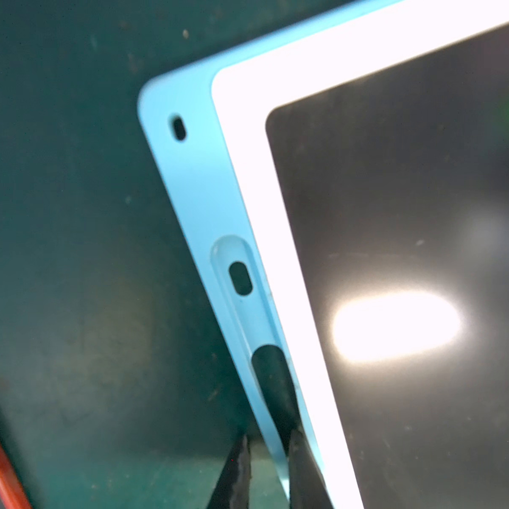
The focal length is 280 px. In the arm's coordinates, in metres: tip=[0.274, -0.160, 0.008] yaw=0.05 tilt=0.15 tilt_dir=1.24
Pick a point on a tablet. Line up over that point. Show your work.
Tablet: pixel (419, 165)
Spot straight below the gripper: (270, 432)
Offset right in the image ≈ 0.035 m
Offset up in the image ≈ 0.078 m
Image right, in the arm's axes = (cos(yaw), sin(yaw)) = (cos(0.05), sin(0.05)) = (0.999, 0.050)
Image up, in the arm's axes = (-sin(yaw), cos(yaw)) = (-0.050, 0.999)
Move = offset right · image right + offset up · image up = 0.035 · (0.999, 0.050) + 0.078 · (-0.050, 0.999) = (0.031, 0.080) m
New position = tip + move = (0.274, -0.160) + (0.031, 0.080) = (0.305, -0.080) m
Length of the move = √(0.031² + 0.080²) = 0.086 m
Lined up before the move (within 0.02 m)? 0.086 ≥ 0.02, so no
